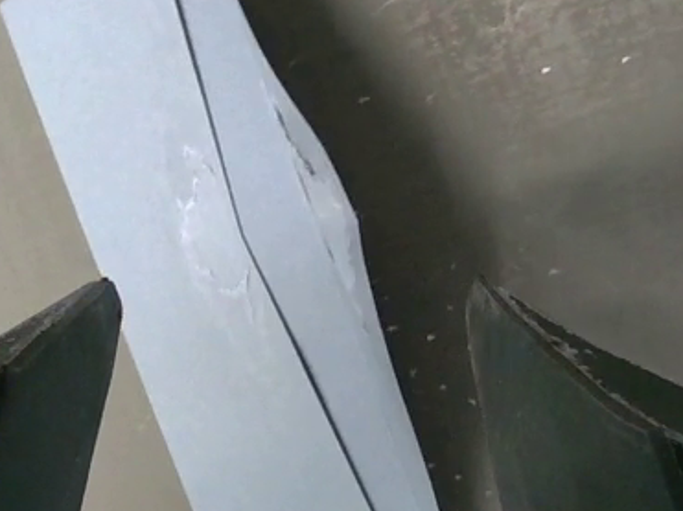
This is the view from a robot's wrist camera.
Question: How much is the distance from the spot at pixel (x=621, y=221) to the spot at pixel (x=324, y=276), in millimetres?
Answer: 85 millimetres

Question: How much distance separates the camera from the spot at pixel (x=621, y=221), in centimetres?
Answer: 15.9 centimetres

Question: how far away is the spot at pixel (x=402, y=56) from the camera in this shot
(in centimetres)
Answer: 17.4 centimetres

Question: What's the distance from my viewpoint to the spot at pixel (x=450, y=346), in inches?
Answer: 7.7 inches

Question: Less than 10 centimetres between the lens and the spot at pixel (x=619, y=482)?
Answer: yes

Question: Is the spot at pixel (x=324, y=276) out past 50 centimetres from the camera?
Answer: no

